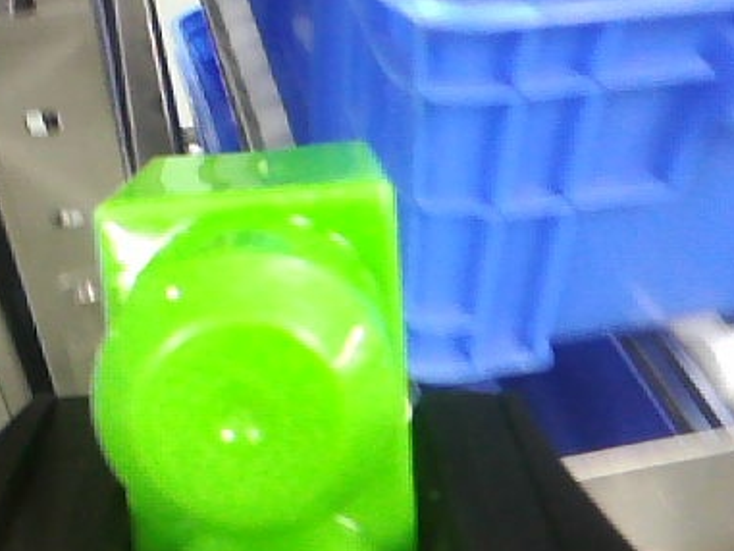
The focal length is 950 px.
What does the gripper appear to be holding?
a shiny bright green object
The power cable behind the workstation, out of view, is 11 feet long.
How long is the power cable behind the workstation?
11 feet
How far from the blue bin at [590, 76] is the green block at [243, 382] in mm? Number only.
251
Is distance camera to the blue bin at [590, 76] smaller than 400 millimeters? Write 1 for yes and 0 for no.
1
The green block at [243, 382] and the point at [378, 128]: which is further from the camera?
point at [378, 128]
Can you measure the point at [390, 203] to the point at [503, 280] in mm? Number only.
277
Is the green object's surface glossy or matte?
glossy
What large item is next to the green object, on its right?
A blue plastic bin is to the right of the green object.
